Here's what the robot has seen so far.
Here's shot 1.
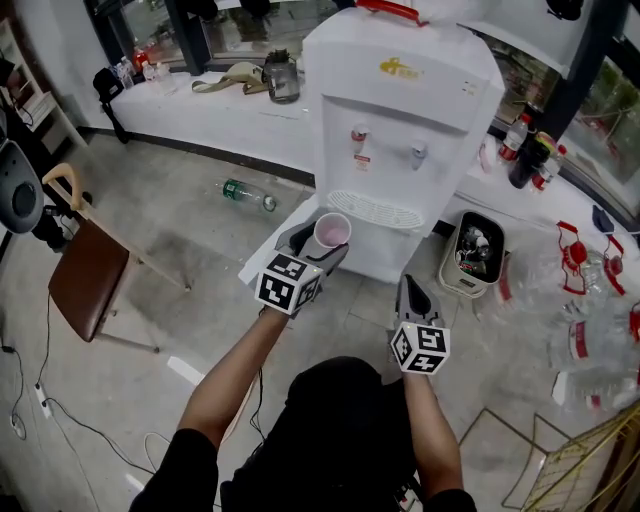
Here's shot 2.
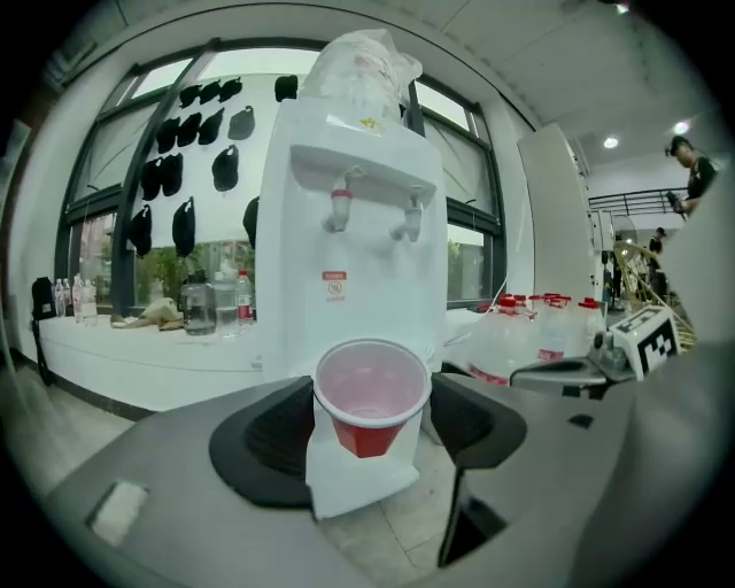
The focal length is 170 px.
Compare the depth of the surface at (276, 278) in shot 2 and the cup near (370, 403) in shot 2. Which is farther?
The surface at (276, 278) in shot 2

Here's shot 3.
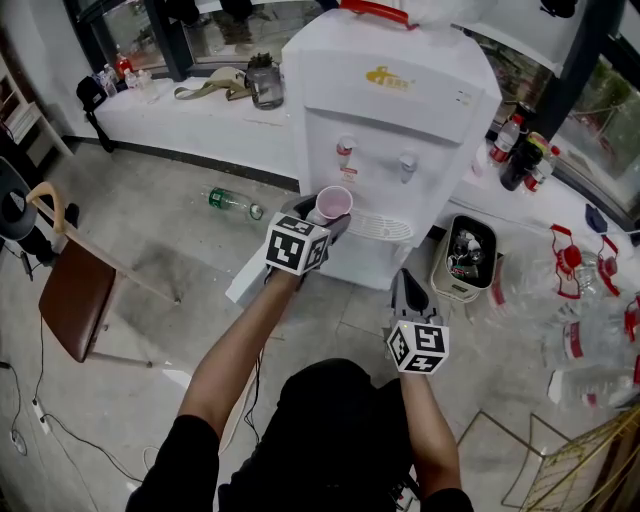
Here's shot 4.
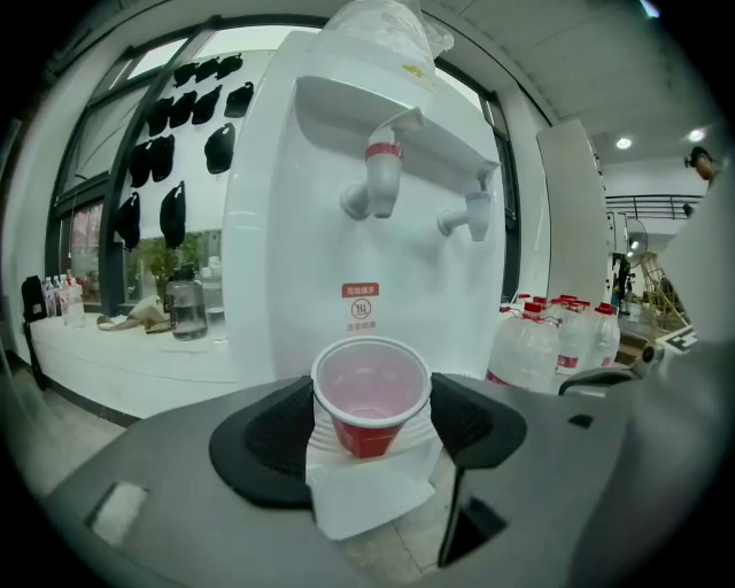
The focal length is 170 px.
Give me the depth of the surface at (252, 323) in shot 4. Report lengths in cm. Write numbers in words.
Nine centimetres

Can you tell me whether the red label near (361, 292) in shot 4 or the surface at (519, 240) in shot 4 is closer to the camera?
The red label near (361, 292) in shot 4

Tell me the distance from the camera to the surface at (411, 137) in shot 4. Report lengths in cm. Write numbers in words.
Fourteen centimetres

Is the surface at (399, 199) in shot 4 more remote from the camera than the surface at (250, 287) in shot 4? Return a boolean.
True

